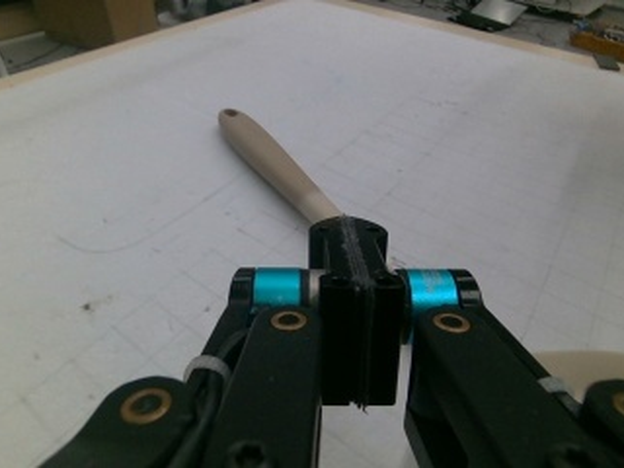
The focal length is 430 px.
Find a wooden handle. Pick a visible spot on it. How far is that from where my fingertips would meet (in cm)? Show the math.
Where the fingertips would meet: pixel (338, 261), depth ≈ 11.4 cm
Wooden handle: pixel (258, 149), depth ≈ 26.0 cm
Ahead = object depth - fingertip depth = 26.0 - 11.4 = 14.6 cm
Right of the fingertips ≈ -3.7 cm
Down from the fingertips ≈ -5.9 cm
Straight-line distance = √(ahead² + right² + down²) = √(14.6² + (-3.7)² + (-5.9)²) = 16.2 cm
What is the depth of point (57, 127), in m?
0.30
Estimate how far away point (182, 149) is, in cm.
28.5
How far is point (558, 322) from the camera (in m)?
0.19
